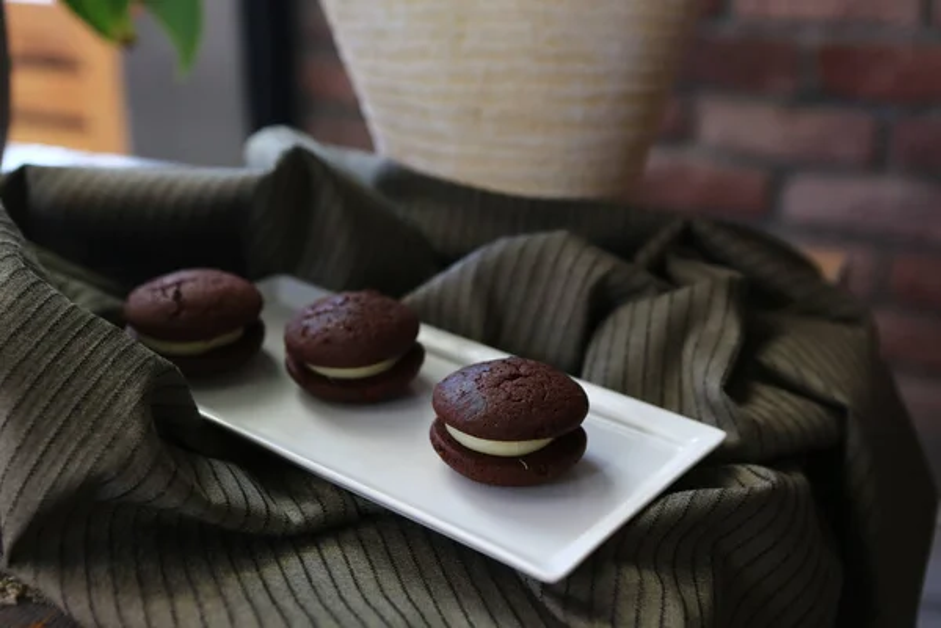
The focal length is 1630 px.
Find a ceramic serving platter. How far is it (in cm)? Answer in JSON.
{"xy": [425, 479], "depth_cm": 67.8}
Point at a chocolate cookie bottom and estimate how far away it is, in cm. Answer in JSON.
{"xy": [510, 465], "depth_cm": 66.3}
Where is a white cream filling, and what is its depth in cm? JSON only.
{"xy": [497, 445], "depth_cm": 66.3}
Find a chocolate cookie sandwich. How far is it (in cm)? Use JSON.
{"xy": [510, 423], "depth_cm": 65.9}
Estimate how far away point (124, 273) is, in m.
0.864
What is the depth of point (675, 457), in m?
0.697
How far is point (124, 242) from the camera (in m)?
0.857
